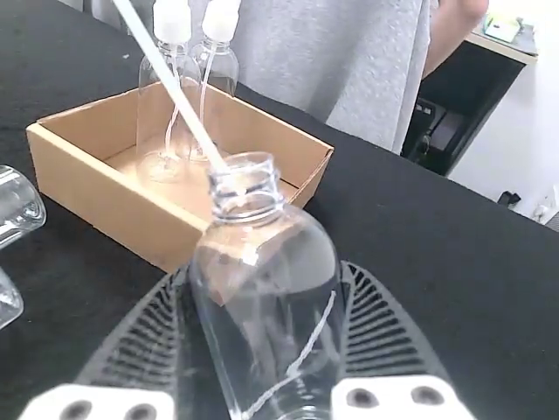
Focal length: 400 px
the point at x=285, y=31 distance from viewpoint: 48.3cm
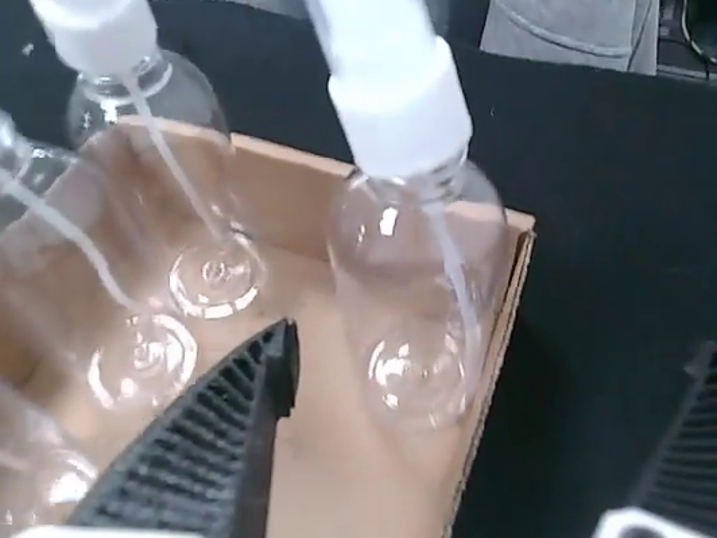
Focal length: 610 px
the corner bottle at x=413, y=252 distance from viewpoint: 13.9cm
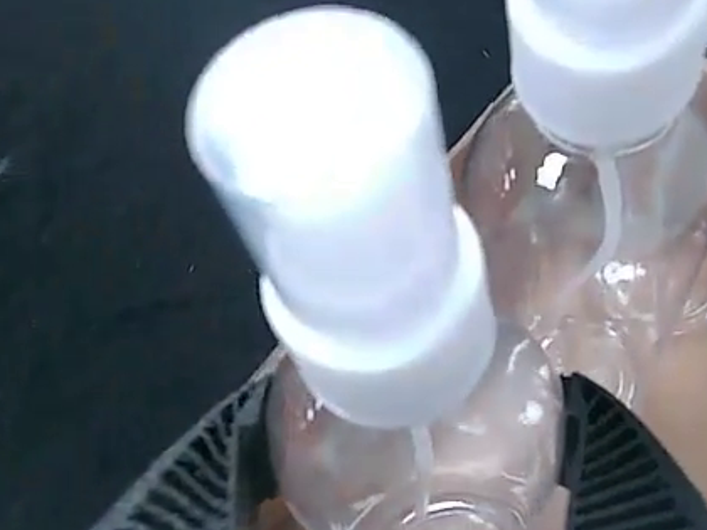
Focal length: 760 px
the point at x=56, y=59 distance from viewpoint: 29.3cm
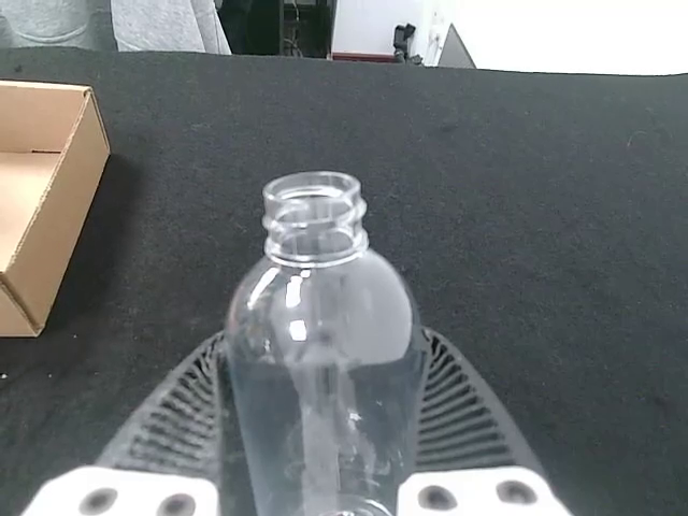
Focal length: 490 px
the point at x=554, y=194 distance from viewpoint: 34.6cm
